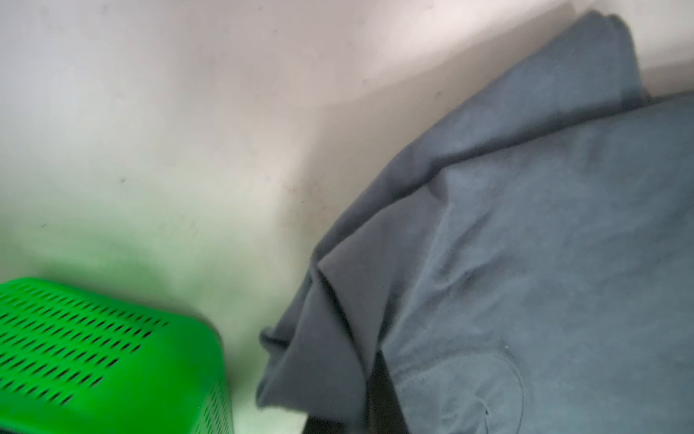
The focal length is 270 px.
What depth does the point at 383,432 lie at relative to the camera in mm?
61

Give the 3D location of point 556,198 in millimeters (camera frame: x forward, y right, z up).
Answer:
(102, 83, 7)

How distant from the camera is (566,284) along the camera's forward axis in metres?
0.12

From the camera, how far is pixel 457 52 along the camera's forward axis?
110 millimetres

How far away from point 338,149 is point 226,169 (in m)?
0.07

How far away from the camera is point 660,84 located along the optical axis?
95mm

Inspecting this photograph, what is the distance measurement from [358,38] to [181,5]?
8.8 cm

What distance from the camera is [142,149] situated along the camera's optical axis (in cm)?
16.6

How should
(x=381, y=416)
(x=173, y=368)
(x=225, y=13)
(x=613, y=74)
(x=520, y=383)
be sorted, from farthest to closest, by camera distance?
(x=173, y=368), (x=520, y=383), (x=225, y=13), (x=613, y=74), (x=381, y=416)

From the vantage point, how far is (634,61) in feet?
0.31

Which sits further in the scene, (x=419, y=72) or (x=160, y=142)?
(x=160, y=142)

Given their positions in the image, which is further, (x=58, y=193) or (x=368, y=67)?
(x=58, y=193)

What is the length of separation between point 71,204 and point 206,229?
0.11m

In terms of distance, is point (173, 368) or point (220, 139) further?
point (173, 368)

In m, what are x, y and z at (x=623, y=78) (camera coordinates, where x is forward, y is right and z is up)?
(0.096, 0.103, 0.048)

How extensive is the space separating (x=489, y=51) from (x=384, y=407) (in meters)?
0.12

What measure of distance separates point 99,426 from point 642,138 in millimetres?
269

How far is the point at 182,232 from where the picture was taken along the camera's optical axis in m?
0.19

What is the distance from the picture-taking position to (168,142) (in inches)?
6.30

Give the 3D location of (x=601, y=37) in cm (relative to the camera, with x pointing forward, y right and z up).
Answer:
(9.4, 9.4, 6.1)

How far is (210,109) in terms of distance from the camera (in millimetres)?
147

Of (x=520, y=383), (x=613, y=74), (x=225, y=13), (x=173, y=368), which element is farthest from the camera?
(x=173, y=368)

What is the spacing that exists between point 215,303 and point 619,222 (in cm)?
24.8
